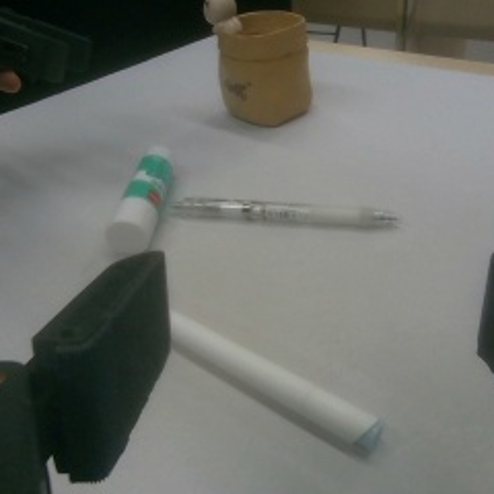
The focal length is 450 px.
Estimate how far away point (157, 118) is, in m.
0.436
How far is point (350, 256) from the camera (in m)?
0.252
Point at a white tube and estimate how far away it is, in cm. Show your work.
Position in the image: (270, 381)
Edges: (264, 396), (279, 367)
Size in the image = √((279 − 264)² + (396 − 367)²) = 33 px
Actual size ≈ 1.3 cm
Depth = focal length × actual size ÷ size in the image = 450 × 1.3 ÷ 33 = 17.7 cm
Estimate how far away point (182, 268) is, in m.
0.258
